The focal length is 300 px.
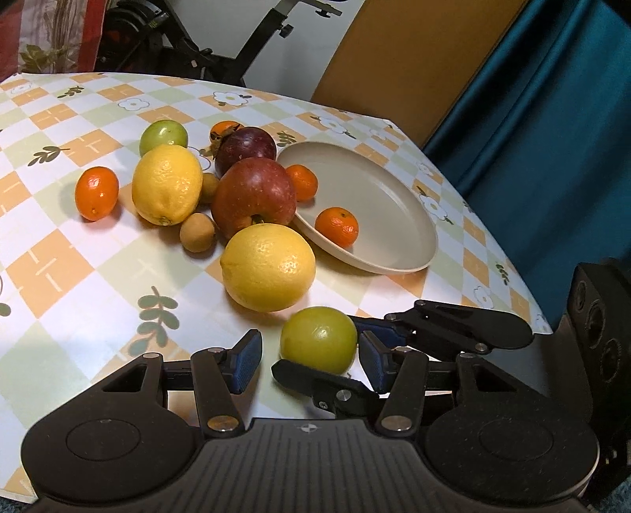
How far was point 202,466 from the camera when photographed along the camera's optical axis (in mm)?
46

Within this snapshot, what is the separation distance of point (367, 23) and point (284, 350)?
27.30 inches

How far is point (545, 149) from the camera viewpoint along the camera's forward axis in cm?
40.9

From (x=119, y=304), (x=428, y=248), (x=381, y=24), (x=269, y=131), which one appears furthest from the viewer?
(x=381, y=24)

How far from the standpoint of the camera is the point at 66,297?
14.0 cm

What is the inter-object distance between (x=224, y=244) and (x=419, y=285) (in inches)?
7.77

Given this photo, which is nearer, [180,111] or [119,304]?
[119,304]

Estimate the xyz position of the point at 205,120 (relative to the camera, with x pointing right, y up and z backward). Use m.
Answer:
(-0.134, 0.186, -0.327)

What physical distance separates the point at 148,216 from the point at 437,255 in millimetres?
321

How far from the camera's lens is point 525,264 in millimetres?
476

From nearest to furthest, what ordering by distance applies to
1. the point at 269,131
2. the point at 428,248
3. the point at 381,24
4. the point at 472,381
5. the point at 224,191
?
1. the point at 472,381
2. the point at 224,191
3. the point at 428,248
4. the point at 269,131
5. the point at 381,24

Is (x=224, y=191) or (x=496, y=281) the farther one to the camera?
(x=496, y=281)

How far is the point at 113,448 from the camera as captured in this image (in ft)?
0.144

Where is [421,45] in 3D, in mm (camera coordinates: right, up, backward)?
(258, 512, -506)

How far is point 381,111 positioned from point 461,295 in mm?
542

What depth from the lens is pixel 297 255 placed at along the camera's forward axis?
179 millimetres

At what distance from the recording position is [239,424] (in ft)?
0.199

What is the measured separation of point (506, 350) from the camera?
13.8cm

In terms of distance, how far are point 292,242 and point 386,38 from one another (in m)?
0.633

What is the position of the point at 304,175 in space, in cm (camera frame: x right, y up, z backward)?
(-0.6, 8.5, -26.8)

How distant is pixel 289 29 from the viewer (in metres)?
0.745

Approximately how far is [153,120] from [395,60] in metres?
0.560

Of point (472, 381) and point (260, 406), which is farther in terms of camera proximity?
point (260, 406)
